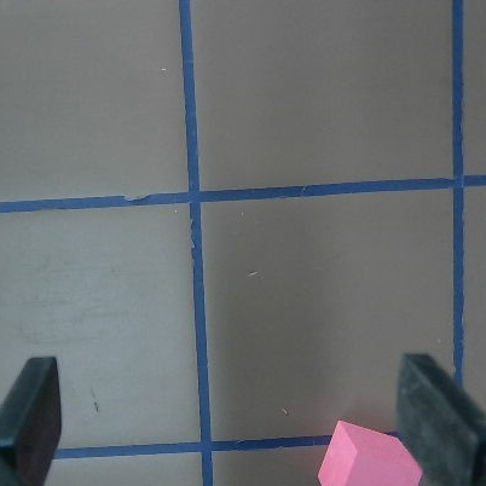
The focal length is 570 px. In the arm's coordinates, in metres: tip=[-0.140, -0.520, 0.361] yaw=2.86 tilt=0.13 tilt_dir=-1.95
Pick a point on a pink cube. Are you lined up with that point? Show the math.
Pink cube: at (369, 474)
Going straight down, the gripper lands at: (204, 243)
Offset right in the picture ≈ 0.131 m
Offset up in the picture ≈ -0.184 m
Picture right, in the arm's axes = (cos(yaw), sin(yaw)) = (cos(2.86), sin(2.86)) = (-0.961, 0.278)
Picture up, in the arm's axes = (-sin(yaw), cos(yaw)) = (-0.278, -0.961)
Move = offset right × picture right + offset up × picture up = 0.131 × (-0.961, 0.278) + (-0.184) × (-0.278, -0.961) = (-0.075, 0.213) m
New position = tip + move = (-0.140, -0.520) + (-0.075, 0.213) = (-0.215, -0.307) m
Distance to move = √((-0.075)² + 0.213²) = 0.226 m
Lined up (within 0.02 m)? 0.226 ≥ 0.02, so no
